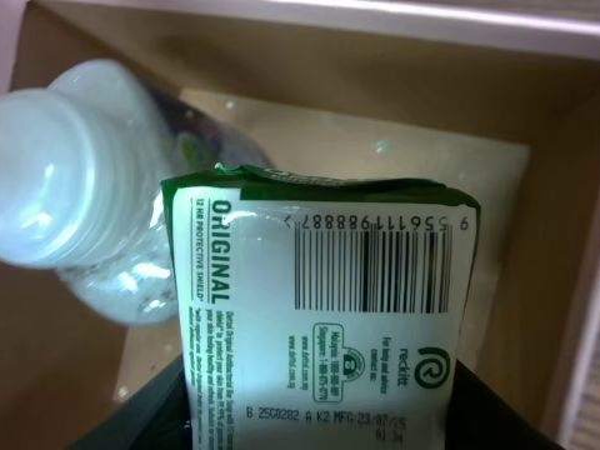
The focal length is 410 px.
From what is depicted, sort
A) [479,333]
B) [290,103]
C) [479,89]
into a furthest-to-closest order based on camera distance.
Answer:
[290,103] > [479,333] > [479,89]

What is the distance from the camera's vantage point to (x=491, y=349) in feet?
0.564

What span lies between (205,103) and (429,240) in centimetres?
18.7

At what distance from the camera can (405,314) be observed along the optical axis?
0.211ft

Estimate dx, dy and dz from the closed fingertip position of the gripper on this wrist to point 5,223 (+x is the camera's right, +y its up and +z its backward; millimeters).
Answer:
(-76, 35, -7)

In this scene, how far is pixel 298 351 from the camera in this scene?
6.8 centimetres

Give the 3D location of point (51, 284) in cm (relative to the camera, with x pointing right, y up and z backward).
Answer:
(-10.2, -2.5, -17.0)

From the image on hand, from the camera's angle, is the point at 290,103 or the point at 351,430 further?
the point at 290,103

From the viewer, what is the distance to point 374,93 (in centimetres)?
16.3

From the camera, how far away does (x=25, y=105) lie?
0.344ft

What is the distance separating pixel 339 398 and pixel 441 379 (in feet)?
0.056

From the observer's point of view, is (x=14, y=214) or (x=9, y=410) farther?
(x=9, y=410)

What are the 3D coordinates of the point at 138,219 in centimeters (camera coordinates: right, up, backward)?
(-4.5, 0.2, -11.5)

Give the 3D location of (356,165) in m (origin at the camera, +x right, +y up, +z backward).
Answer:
(0.028, 0.029, -0.200)

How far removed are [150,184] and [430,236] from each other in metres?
0.082

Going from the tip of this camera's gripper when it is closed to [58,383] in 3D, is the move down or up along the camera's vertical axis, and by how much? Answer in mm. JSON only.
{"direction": "down", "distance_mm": 37}

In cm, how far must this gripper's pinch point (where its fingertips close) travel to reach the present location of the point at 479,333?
11.7

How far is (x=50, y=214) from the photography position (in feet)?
0.338

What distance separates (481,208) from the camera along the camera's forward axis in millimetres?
182

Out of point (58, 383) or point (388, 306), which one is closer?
point (388, 306)

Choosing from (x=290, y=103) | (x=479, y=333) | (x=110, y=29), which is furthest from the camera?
(x=290, y=103)

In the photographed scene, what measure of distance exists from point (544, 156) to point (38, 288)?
0.210 metres

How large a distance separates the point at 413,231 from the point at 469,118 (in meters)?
0.123

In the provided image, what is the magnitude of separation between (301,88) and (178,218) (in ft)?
0.408

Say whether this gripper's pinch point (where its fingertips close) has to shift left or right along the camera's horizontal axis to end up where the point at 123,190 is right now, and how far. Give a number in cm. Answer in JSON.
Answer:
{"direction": "left", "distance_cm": 5.0}

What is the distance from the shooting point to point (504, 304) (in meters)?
0.169

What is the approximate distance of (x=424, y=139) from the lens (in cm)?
19.1
